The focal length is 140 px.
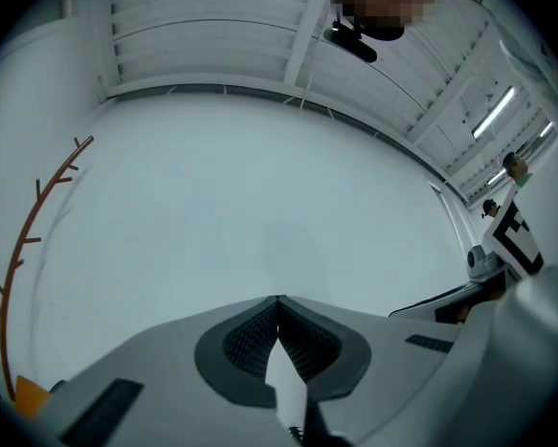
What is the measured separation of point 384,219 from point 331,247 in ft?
1.51

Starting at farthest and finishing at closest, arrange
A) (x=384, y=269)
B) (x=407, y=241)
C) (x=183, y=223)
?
(x=407, y=241), (x=384, y=269), (x=183, y=223)

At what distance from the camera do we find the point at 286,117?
3.537 feet

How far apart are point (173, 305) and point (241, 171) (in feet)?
1.92

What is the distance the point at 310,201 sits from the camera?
25.87 inches

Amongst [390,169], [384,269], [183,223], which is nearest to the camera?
[183,223]

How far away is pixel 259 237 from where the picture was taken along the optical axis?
505 mm

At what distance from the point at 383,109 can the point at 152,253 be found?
8.232 ft

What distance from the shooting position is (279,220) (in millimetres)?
562

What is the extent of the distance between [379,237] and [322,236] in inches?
14.19

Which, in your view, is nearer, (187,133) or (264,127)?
(187,133)

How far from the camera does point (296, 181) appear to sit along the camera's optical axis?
0.70 metres

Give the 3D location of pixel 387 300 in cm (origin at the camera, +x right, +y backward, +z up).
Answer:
(47.8, -50.6, -33.7)

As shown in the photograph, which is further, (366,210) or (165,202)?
(366,210)

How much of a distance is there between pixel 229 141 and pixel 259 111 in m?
0.57

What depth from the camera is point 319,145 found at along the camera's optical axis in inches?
37.43

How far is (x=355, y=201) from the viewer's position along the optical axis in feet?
2.44

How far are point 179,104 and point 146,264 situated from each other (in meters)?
1.29

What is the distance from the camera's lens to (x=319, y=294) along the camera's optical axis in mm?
462

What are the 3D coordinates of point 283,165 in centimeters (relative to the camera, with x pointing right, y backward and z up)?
(2.6, -73.5, 31.1)

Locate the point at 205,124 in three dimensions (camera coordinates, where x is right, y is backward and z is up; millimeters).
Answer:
(-472, -761, 639)

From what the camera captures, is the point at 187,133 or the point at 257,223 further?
the point at 187,133

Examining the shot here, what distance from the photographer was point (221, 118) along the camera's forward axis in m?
0.85
